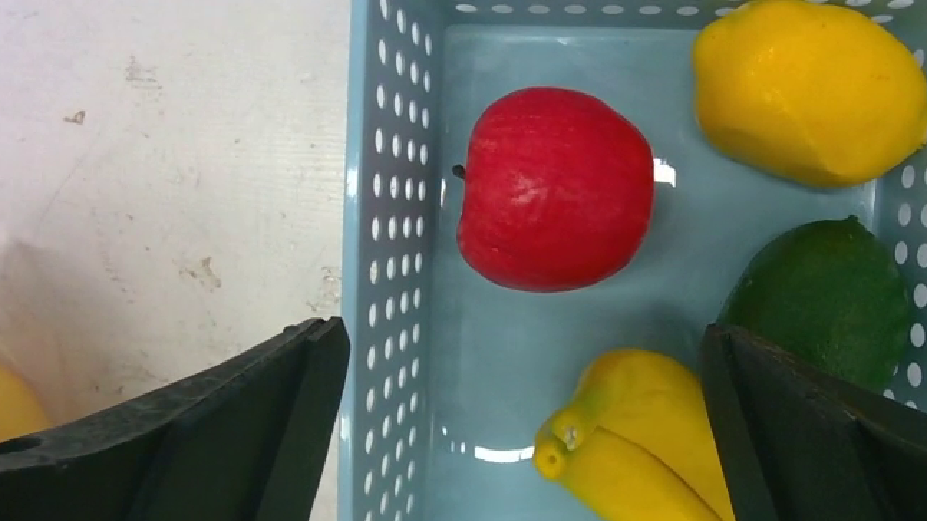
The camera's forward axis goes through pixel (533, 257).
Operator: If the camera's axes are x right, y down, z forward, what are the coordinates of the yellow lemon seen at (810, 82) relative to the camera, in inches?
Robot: (3.6, -2.2, 8.0)
